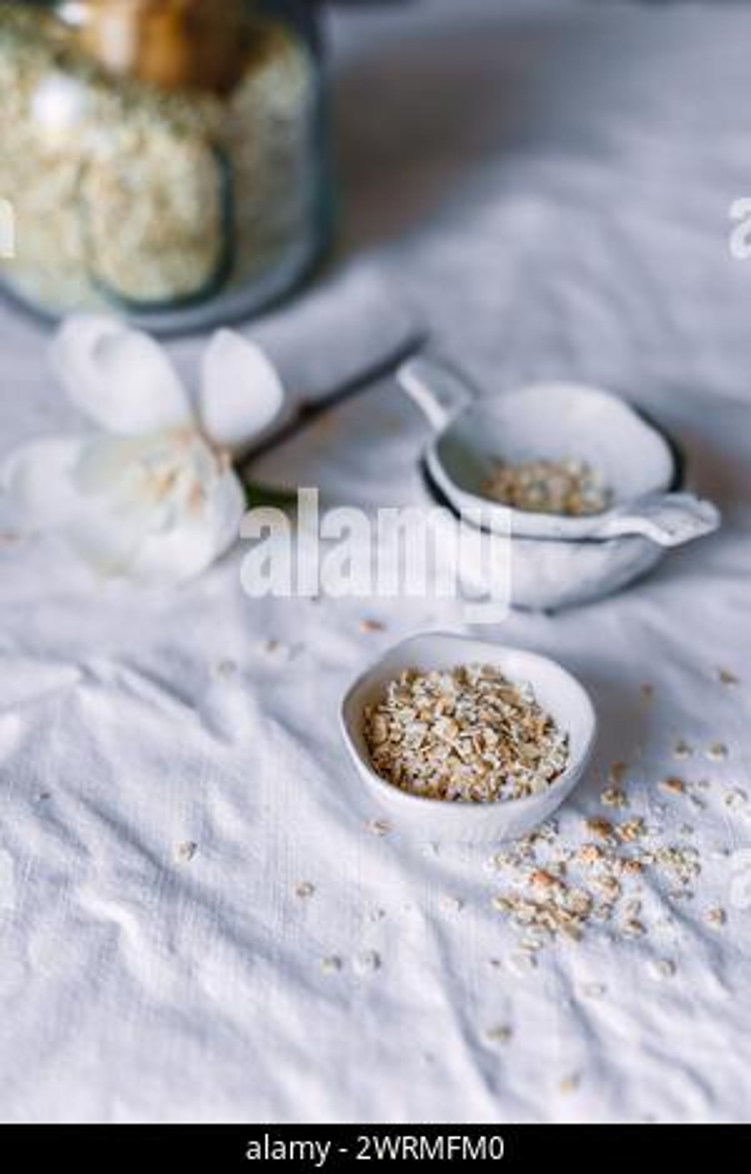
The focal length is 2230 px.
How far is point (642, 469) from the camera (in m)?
0.719
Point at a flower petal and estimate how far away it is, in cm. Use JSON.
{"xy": [118, 376], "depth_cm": 72.7}
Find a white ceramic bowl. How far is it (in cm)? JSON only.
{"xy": [471, 814], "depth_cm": 61.1}
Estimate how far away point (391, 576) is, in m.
0.726
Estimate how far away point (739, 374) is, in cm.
80.9
